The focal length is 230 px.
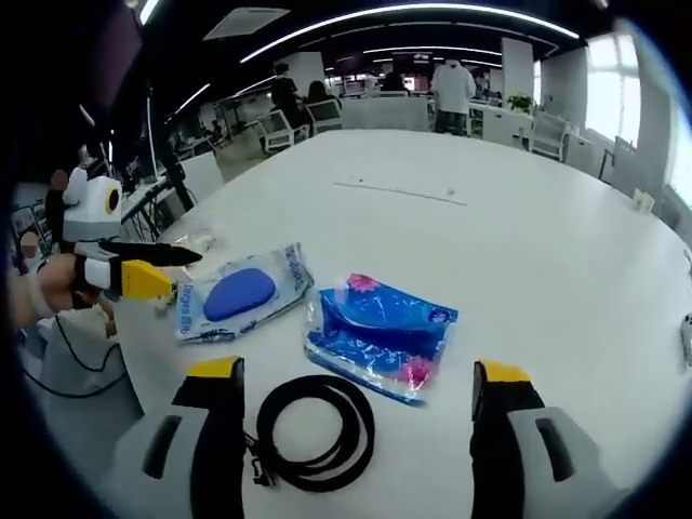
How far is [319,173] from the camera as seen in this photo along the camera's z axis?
56.9 cm

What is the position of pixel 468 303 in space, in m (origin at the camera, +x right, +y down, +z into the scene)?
(0.127, 0.046, 0.233)

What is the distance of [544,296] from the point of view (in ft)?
0.704

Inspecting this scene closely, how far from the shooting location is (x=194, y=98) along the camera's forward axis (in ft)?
10.526

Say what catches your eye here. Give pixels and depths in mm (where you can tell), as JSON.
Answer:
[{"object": "blue packet", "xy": [380, 330], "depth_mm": 195}, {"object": "table", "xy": [519, 227], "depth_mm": 316}, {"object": "cable coil", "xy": [314, 433]}, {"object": "pouch", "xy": [240, 293], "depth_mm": 274}]

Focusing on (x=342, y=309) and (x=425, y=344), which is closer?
(x=425, y=344)

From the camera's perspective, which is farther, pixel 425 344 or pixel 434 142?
pixel 434 142

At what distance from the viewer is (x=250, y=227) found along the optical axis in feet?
1.364

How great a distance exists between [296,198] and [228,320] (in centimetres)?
31.2

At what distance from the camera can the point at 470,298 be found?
0.777ft

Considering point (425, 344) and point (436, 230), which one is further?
point (436, 230)

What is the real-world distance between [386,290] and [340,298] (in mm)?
54

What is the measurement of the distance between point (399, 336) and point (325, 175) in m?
0.474

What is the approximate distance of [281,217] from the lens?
422 millimetres

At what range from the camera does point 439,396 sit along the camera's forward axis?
167mm

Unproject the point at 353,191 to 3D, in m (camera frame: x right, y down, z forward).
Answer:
(-0.007, -0.147, 0.460)

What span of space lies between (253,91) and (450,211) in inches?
233.78

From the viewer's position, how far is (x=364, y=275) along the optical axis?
26.6 cm
